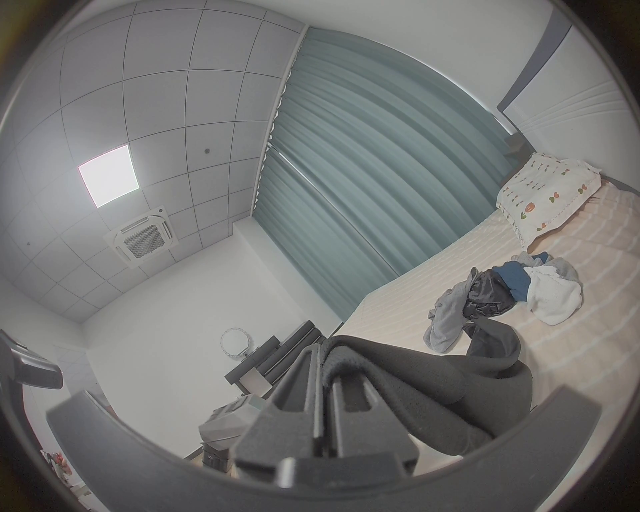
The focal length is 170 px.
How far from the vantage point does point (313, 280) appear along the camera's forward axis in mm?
3119

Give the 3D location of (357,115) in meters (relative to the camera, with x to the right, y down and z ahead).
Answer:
(0.367, -1.343, 1.342)

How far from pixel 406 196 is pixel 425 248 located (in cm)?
55.2

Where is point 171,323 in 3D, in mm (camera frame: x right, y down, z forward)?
(-2523, 1149, 2262)

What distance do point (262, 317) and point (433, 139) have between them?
340.9 cm

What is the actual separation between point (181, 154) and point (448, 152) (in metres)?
2.662

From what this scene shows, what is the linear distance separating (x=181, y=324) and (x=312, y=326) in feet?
7.589

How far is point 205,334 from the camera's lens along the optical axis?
95.89 inches

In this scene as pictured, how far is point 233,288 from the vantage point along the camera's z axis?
3.011 metres

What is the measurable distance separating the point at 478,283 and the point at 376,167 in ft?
4.715

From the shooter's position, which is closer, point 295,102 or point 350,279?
point 295,102

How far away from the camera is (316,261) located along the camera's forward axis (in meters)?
2.800

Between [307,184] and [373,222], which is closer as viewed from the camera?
[373,222]

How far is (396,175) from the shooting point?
142.7 centimetres

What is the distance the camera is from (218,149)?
1.784 metres

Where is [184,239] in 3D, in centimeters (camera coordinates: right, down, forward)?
(-233.6, -28.7, 252.1)

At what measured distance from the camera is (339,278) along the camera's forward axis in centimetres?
263.7

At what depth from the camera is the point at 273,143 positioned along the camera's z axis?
217.8 centimetres

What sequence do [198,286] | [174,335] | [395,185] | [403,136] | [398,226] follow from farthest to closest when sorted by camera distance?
1. [198,286]
2. [174,335]
3. [398,226]
4. [395,185]
5. [403,136]

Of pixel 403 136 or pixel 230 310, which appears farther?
pixel 230 310

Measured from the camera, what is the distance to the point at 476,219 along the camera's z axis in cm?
112.4

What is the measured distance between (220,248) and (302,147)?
8.399 feet

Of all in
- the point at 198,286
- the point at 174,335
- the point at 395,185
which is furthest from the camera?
the point at 198,286
